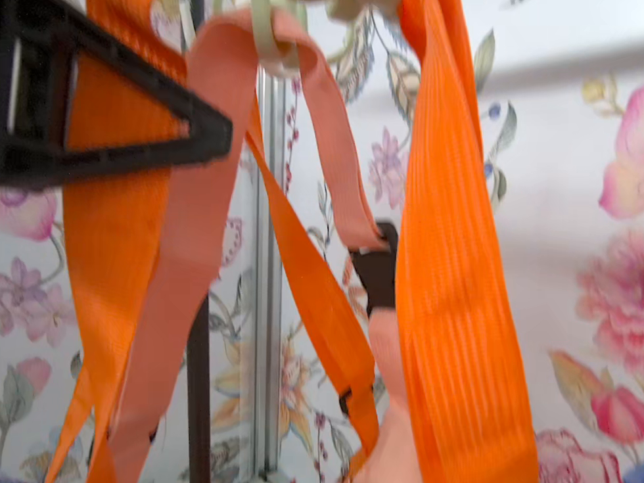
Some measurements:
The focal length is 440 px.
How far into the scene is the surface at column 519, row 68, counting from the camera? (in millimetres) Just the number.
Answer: 362
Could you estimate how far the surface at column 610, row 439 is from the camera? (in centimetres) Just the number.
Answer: 29.0
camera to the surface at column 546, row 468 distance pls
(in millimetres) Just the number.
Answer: 329
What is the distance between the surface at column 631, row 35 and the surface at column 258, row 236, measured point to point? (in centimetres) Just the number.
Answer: 48.8
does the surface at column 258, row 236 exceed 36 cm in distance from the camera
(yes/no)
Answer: yes
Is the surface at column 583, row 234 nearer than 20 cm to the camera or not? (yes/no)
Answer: no
